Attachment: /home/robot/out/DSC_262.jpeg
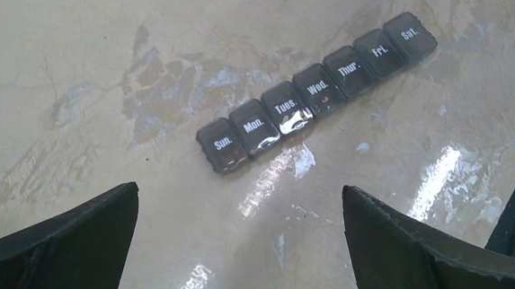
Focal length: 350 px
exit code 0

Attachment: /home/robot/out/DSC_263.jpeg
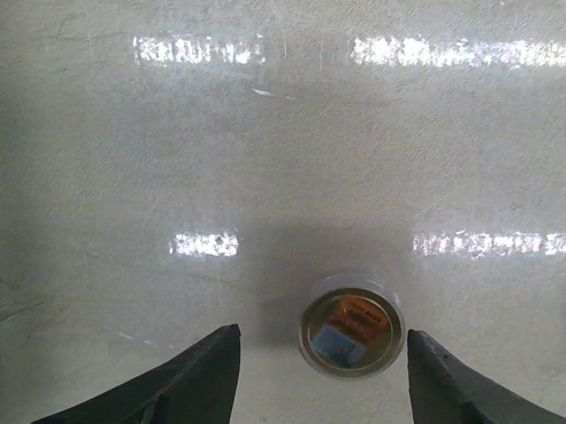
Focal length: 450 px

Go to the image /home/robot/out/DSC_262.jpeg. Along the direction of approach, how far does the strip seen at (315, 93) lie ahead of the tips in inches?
About 4.8 inches.

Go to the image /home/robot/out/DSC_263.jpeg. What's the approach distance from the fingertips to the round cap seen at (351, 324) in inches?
0.3 inches or so.

